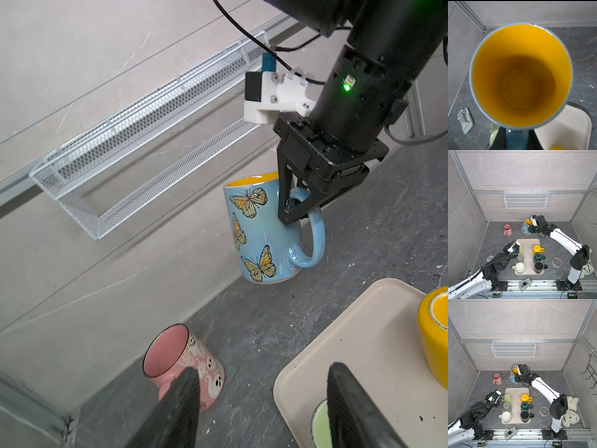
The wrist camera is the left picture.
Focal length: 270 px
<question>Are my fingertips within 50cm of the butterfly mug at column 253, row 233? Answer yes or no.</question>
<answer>yes</answer>
